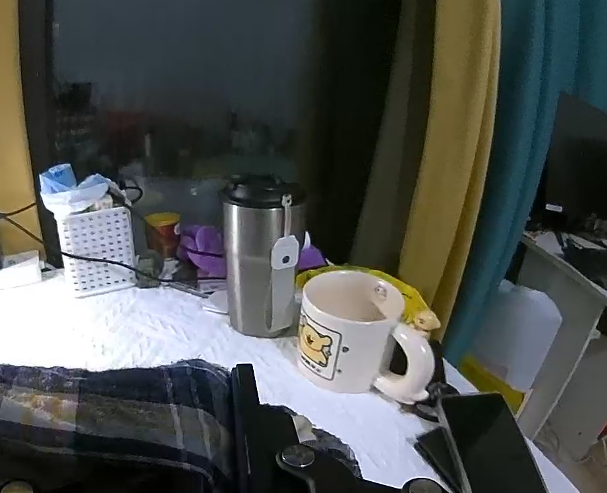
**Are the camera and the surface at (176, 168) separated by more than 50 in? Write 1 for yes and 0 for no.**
0

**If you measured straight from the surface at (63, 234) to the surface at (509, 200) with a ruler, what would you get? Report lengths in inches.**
29.0

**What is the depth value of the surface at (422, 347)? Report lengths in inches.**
12.8

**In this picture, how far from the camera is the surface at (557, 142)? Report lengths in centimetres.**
85.9

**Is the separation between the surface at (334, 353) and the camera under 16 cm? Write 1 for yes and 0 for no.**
0

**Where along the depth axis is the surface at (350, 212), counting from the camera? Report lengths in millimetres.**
766

